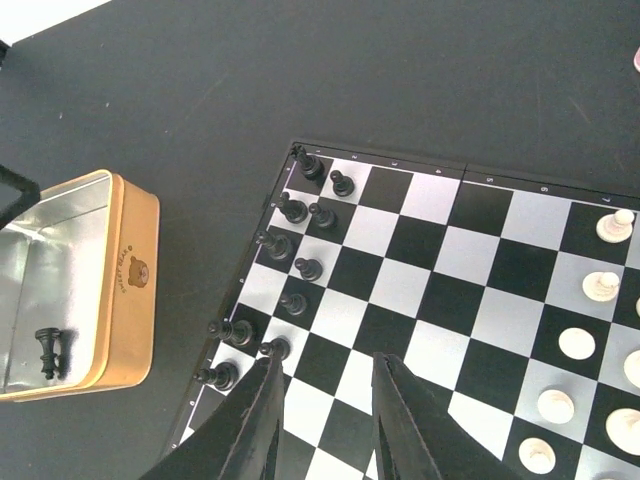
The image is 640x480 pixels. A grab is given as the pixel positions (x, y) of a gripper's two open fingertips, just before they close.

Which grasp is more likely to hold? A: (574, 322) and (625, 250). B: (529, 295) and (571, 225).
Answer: A

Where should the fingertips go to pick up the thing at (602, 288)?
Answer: [[579, 310], [622, 264]]

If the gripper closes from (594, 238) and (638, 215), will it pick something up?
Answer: Yes

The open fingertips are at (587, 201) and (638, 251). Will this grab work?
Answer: Yes

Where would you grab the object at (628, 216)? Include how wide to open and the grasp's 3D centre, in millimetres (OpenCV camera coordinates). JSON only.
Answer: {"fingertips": [[593, 244], [637, 208]], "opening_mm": 30, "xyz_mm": [162, -8, 210]}

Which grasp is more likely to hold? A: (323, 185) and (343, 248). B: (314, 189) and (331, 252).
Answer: B

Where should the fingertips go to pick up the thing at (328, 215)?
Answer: [[317, 235], [331, 201]]

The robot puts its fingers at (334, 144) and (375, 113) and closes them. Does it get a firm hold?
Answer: No

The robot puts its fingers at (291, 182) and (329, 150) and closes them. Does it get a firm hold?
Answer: Yes

